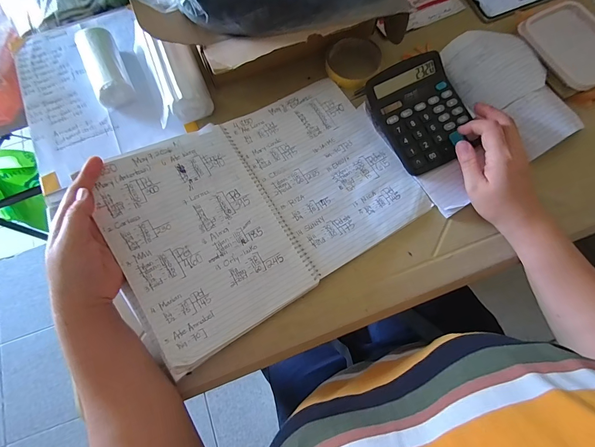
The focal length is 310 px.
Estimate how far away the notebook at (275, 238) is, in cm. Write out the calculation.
Edge pixels: (124, 293), (372, 124)
Physical size ≈ 37.1 cm
Size in the image = sqrt((372 - 124)^2 + (293 - 124)^2) = 300 px
Depth = focal length * physical size / size in the image = 310 * 37.1 / 300 = 38.3 cm
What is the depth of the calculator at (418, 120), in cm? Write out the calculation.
Edge pixels: (392, 65), (445, 164)
Physical size ≈ 15.1 cm
Size in the image = sqrt((445 - 392)^2 + (164 - 65)^2) = 112 px
Depth = focal length * physical size / size in the image = 310 * 15.1 / 112 = 41.8 cm
